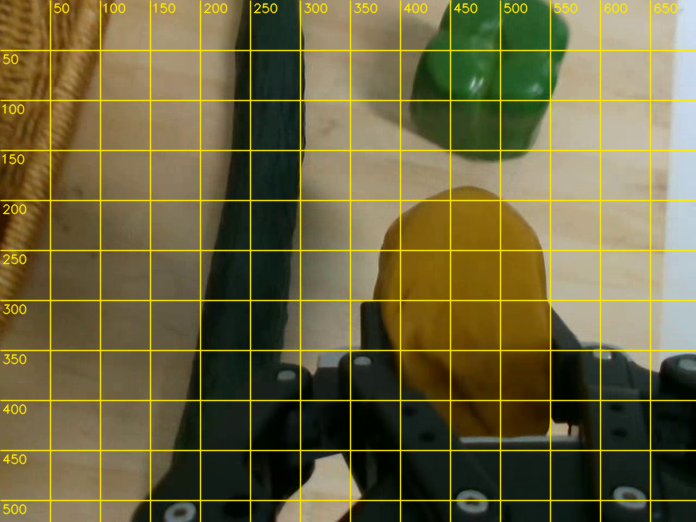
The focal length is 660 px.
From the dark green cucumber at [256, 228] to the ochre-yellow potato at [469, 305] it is 0.150m.
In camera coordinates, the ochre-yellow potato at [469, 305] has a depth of 0.167m.
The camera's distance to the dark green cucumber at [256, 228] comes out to 0.296m.
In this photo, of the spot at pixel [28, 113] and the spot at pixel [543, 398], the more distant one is the spot at pixel [28, 113].
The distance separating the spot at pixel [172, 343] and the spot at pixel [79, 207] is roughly 0.079m.
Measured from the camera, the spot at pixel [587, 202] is 0.360m away.
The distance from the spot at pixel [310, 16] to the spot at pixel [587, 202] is 0.180m.
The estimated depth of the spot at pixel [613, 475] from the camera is 0.097m.
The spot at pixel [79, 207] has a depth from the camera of 0.317m.
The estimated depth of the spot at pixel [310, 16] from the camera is 0.353m.
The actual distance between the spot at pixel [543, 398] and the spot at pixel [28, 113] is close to 0.271m.
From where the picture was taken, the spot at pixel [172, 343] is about 0.312m away.
